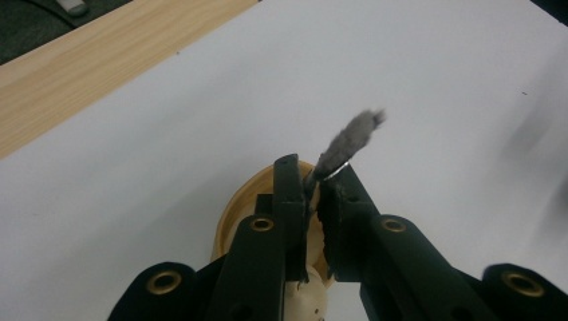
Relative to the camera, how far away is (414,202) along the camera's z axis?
0.816ft

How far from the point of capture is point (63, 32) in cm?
99.4

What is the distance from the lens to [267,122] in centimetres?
25.4

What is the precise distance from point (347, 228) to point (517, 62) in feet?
1.214

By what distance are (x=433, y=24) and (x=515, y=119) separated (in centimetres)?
13.5

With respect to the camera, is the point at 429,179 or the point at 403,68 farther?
the point at 403,68

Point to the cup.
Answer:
[236,214]

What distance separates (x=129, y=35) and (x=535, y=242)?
16.70 inches

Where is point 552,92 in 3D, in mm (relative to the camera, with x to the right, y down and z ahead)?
(293, -74, 316)

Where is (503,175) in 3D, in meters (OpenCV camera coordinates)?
(0.206, 0.014, 0.271)

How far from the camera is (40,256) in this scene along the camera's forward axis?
19.3cm

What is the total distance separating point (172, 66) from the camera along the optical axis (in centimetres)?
25.9

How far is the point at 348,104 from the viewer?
10.74 inches

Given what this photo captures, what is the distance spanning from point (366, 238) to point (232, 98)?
20.7 centimetres

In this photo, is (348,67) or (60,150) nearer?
(60,150)

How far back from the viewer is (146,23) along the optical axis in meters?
0.296

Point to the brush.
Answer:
[347, 142]

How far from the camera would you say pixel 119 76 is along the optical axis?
0.270 meters

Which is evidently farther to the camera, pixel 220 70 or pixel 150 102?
pixel 220 70
